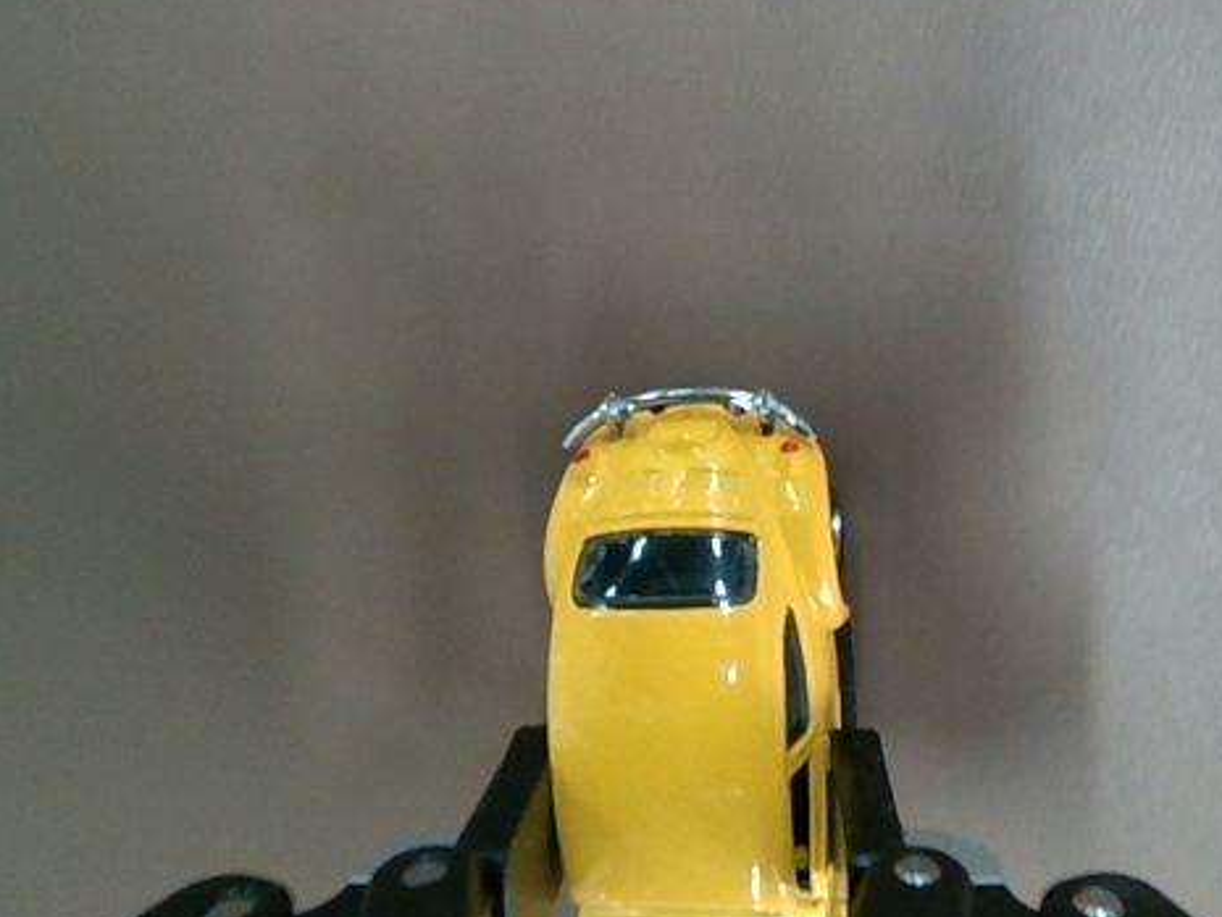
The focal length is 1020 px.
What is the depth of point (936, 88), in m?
0.156
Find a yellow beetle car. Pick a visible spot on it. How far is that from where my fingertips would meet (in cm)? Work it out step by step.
Where the fingertips would meet: at (695, 782), depth ≈ 16.4 cm
Yellow beetle car: at (695, 708), depth ≈ 13.8 cm
Forward = object depth − fingertip depth = 13.8 − 16.4 = -2.6 cm
Right of the fingertips ≈ 0.2 cm
Down from the fingertips ≈ -2.0 cm
Straight-line distance = √(forward² + right² + down²) = √((-2.6)² + 0.2² + (-2.0)²) = 3.3 cm
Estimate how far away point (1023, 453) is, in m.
0.159
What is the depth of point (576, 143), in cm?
16.6
